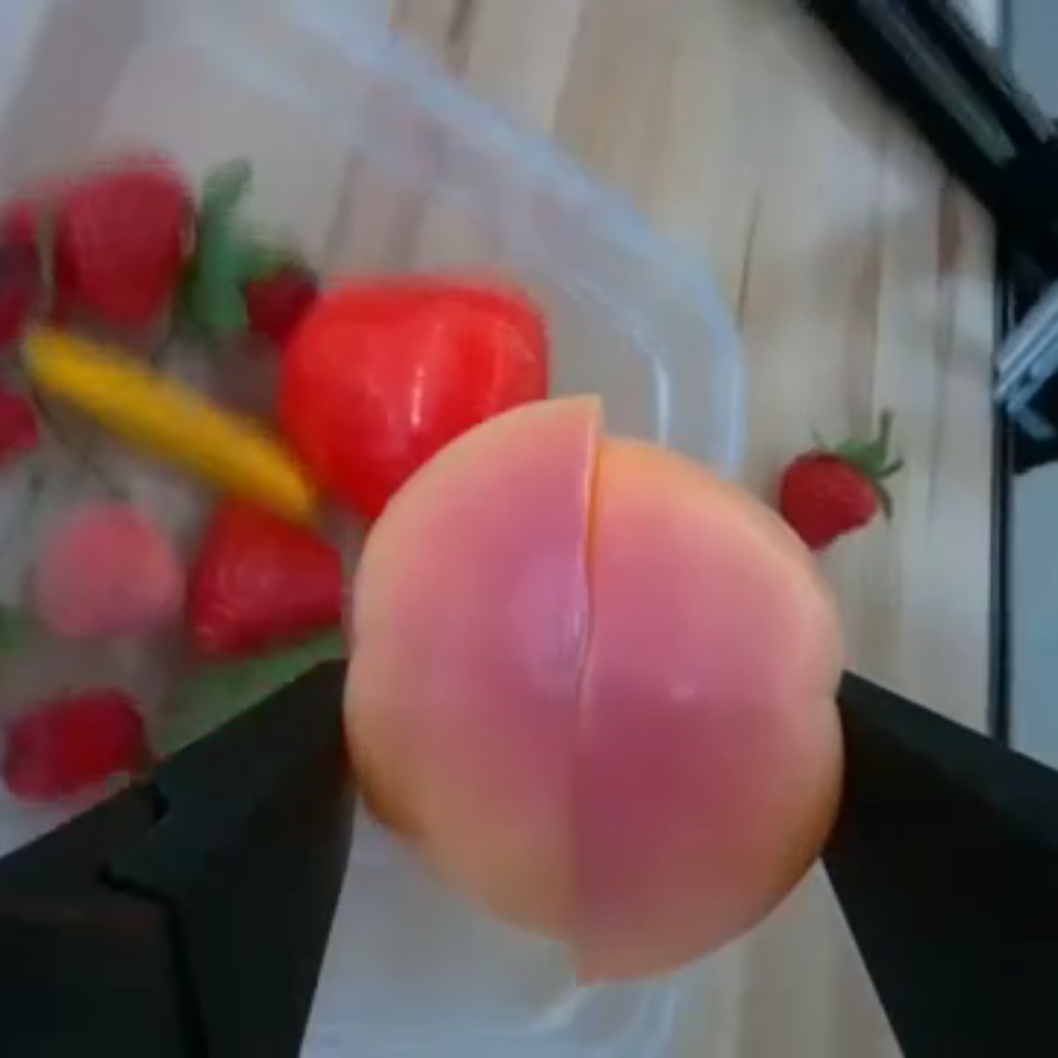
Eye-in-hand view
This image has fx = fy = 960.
Prompt: If the camera had to face the red berry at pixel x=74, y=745 squarely, which way would it rotate, right or left?
Response: left

Prompt: Told to pick the object farther left in the photo, which should the robot choose: the peach ball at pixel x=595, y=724 or the red berry?
Response: the red berry

Prompt: If a robot cleared objects in order of distance from the camera, farthest first, would the red berry be cleared before the peach ball?
Response: yes

